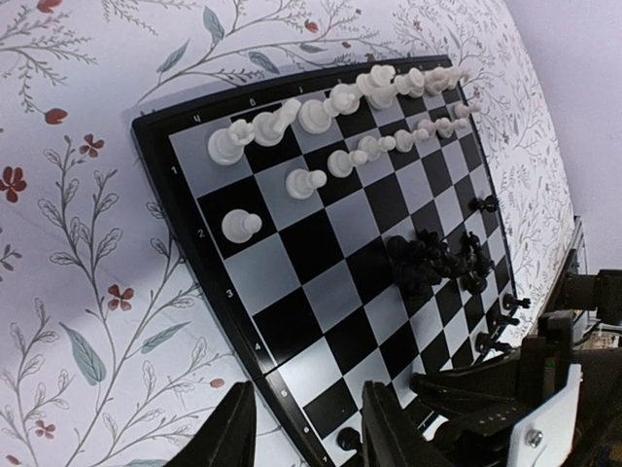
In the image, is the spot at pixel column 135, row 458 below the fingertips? Yes.
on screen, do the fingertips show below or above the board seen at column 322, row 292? In the photo, the fingertips are below the board seen at column 322, row 292.
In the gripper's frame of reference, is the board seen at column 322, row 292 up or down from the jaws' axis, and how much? The gripper should go 22 mm down.
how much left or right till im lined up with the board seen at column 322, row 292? Close to 7 mm to the right.
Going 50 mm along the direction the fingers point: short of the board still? Yes.
